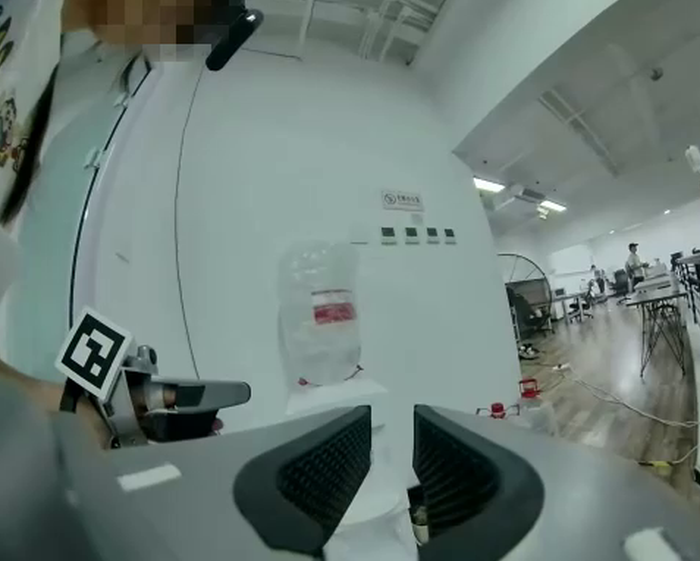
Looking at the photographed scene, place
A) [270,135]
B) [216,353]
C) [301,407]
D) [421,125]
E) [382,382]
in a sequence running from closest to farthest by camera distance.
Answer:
[301,407]
[216,353]
[382,382]
[270,135]
[421,125]

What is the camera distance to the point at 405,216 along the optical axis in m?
1.143

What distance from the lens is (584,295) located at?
119.67 inches

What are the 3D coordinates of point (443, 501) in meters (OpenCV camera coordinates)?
(0.035, 0.092, 0.061)

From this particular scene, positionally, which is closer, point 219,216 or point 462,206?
point 219,216

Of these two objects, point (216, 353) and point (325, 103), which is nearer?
point (216, 353)

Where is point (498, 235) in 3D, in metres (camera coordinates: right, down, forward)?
(3.125, -1.024, 4.051)

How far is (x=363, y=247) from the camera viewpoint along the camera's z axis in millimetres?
1030

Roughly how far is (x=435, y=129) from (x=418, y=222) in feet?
3.008

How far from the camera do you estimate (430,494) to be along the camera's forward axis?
0.071 m

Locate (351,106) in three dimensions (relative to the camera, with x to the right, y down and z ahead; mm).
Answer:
(-30, -1142, 1276)

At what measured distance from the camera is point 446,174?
4.382 feet

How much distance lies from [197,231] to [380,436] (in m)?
1.026

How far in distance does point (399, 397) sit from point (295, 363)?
518 millimetres

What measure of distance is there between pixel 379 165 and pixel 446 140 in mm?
741

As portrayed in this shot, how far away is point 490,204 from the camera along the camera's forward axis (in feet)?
12.803

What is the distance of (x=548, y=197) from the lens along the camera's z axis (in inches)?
131.98

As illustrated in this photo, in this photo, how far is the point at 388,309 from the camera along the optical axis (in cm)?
98.3

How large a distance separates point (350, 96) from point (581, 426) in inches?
109.57

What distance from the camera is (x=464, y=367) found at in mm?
1002

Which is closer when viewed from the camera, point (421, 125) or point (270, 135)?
point (270, 135)

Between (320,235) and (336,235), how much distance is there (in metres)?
0.073

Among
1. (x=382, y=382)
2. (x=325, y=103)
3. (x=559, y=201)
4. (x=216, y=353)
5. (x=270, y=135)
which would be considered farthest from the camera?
(x=559, y=201)
